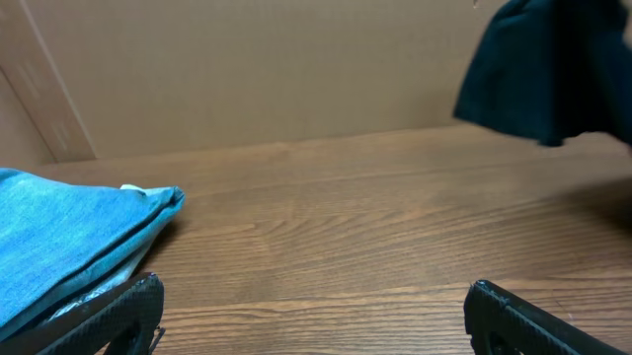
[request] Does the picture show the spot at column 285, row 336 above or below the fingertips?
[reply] below
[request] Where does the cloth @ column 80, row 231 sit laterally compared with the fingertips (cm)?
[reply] 24.3cm left
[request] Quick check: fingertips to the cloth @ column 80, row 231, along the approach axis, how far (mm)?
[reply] 197mm
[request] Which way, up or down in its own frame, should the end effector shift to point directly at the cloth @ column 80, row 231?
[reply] down
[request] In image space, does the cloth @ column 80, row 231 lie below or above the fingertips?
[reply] above
